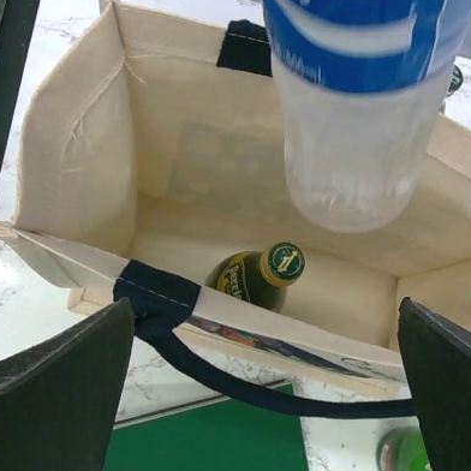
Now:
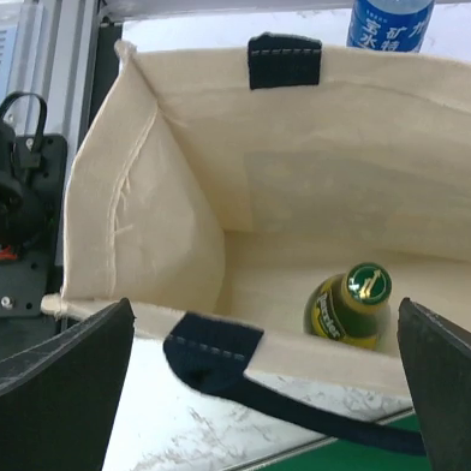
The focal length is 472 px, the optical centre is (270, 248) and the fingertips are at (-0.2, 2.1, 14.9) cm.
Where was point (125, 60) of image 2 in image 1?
[107, 5]
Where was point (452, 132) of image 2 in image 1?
[375, 147]
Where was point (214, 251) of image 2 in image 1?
[131, 210]
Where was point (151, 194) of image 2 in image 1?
[99, 141]
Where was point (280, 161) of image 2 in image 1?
[214, 137]
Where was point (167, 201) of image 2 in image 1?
[111, 151]
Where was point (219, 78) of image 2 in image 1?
[190, 48]
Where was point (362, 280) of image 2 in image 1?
[281, 257]
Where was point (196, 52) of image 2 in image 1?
[178, 18]
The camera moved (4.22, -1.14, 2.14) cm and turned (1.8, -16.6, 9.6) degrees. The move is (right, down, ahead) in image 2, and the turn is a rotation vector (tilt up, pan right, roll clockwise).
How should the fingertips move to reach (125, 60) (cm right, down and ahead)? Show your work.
Same point in image 1: (107, 5)
Lens distortion: small
Corrected for the turn = (107, 5) rotated by (-1.8, 16.6, -9.6) degrees = (217, 55)
Shift in x = 217 - 125 = 92 px
Pixels from centre = 217 - 270 = -53 px
Depth = (focal length * move right - pixels from centre * move ahead) / shift = (472 * 4.22 - (-53) * 2.14) / 92 = (1991.84 - (-113.42)) / 92 = 2105.26 / 92 = 22.9 cm
Right of the camera ~ -7.1 cm
Down from the camera ~ -9.2 cm
Offset = (right, down, depth) - fingertips = (-7.1, -9.2, 22.9) - (-0.2, 2.1, 14.9) = (-6.9, -11.3, 8.0) cm
Would closing now pinch that exact spot? no
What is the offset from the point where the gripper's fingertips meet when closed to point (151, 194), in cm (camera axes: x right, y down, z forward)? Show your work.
Same point in image 1: (99, 141)
Lens distortion: small
Corrected for the turn = (99, 141) rotated by (-1.8, 16.6, -9.6) degrees = (230, 180)
Shift in x = 230 - 151 = 79 px
Pixels from centre = 230 - 270 = -40 px
Depth = (focal length * move right - pixels from centre * move ahead) / shift = (472 * 4.22 - (-40) * 2.14) / 79 = (1991.84 - (-85.6)) / 79 = 2077.44 / 79 = 26.3 cm
Right of the camera = (x - centre x) * depth / focal length = (151 - 270) * 26.3 / 472 = -6.6 cm
Down from the camera = (y - centre y) * depth / focal length = (194 - 248) * 26.3 / 472 = -3.0 cm
Offset = (right, down, depth) - fingertips = (-6.6, -3.0, 26.3) - (-0.2, 2.1, 14.9) = (-6.4, -5.1, 11.4) cm
Would closing now pinch that exact spot? no
